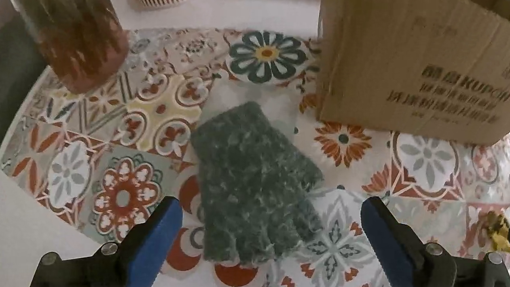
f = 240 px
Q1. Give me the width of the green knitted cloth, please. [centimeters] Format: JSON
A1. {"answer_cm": 9.3}

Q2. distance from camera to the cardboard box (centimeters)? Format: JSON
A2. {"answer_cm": 12.8}

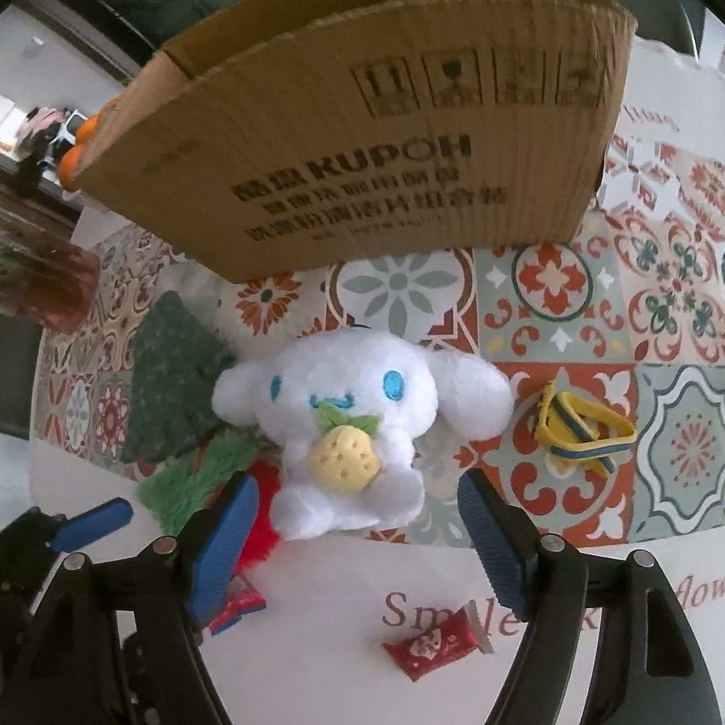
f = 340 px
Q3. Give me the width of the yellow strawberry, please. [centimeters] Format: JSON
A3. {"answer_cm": 2.6}

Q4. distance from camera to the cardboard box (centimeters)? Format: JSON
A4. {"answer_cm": 10.0}

